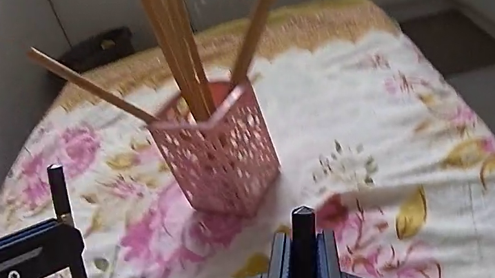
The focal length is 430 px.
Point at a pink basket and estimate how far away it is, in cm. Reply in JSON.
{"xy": [225, 164], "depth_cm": 33.4}
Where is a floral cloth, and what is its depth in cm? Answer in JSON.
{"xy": [428, 211], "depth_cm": 31.7}
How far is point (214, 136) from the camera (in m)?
0.316
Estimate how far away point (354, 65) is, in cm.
53.3
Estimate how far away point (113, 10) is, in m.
1.150
